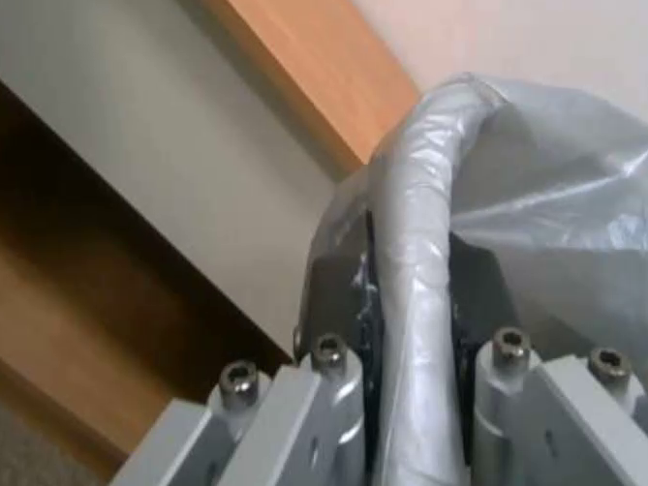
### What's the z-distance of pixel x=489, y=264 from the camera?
4.8 inches or so.

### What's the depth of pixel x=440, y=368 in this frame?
About 4.2 inches from the camera.

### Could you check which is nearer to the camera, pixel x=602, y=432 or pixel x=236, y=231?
pixel x=602, y=432

